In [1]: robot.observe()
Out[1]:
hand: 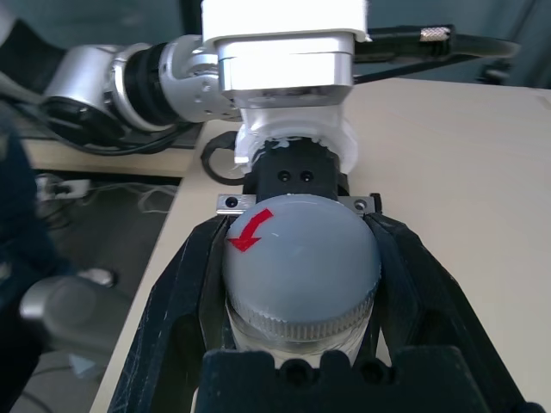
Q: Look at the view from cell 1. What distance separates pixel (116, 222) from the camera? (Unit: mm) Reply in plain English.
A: The depth is 1255 millimetres.
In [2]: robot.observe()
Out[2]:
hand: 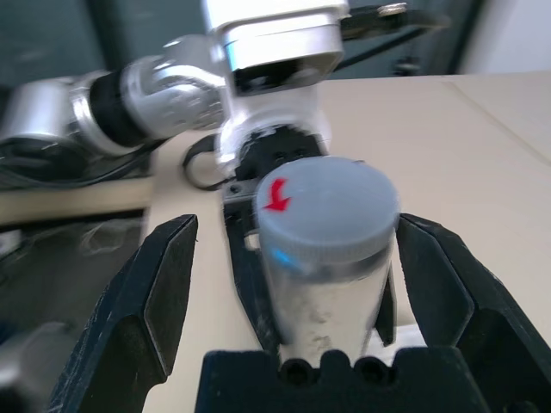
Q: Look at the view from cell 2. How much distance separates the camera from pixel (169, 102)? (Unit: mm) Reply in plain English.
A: Estimated at 267 millimetres.
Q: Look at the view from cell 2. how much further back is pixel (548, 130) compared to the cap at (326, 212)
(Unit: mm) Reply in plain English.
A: Just about 484 millimetres.
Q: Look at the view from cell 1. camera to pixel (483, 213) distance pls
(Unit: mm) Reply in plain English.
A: That's 412 millimetres.
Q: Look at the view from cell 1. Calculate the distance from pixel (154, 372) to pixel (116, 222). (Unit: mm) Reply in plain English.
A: Close to 1309 millimetres.
